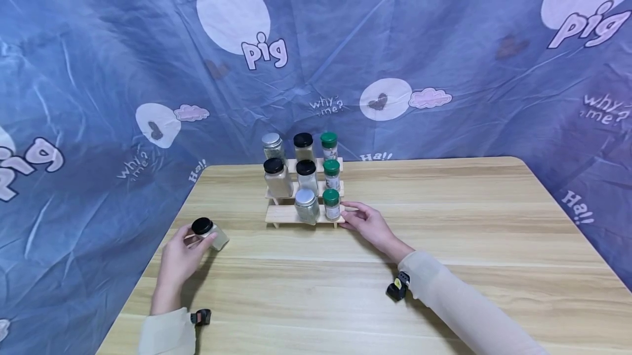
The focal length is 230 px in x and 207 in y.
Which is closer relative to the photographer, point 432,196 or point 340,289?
point 340,289

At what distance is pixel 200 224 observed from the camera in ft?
1.692

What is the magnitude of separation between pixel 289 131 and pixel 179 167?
34.8 cm

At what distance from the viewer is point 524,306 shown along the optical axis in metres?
0.420

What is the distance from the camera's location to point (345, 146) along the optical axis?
71.1cm

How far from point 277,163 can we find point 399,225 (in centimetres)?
34.4

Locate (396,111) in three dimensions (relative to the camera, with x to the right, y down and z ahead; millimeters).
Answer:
(225, -195, 604)

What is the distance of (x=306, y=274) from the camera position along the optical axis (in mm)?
511

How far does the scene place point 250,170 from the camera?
30.29 inches

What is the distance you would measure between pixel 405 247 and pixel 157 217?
0.600 metres

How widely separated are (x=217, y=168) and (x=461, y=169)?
0.766 meters

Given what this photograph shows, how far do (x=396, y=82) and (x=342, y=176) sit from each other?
1.027 ft

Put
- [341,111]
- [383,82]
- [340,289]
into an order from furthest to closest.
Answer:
[341,111], [383,82], [340,289]

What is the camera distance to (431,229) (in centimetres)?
54.6

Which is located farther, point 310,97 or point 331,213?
point 310,97

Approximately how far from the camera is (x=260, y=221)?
0.616 m

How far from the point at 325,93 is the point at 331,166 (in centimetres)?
22.0

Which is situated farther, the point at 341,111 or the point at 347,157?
the point at 347,157

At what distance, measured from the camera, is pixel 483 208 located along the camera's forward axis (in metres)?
0.570

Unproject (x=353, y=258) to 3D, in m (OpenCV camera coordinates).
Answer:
(0.097, 0.205, 0.522)

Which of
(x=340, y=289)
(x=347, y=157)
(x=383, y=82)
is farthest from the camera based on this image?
(x=347, y=157)

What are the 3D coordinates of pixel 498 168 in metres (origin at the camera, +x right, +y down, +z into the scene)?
(0.529, -0.029, 0.646)

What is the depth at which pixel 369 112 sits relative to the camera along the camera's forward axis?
0.612 m
